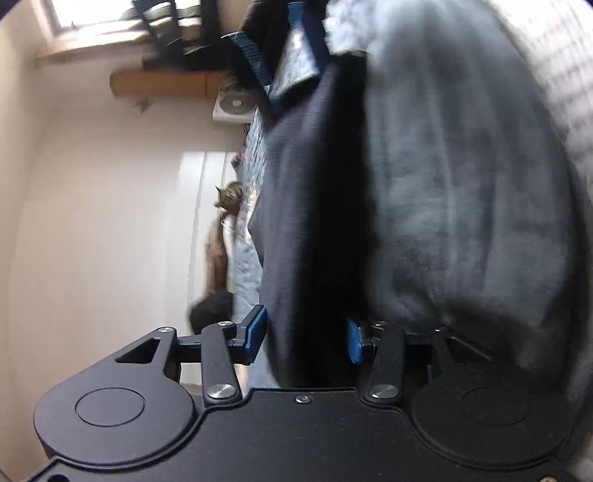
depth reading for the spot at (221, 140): 1.93 m
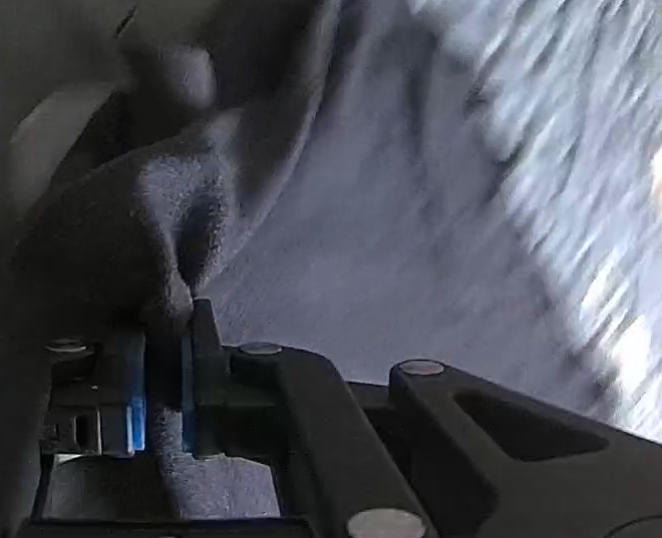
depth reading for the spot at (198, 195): 0.16 m
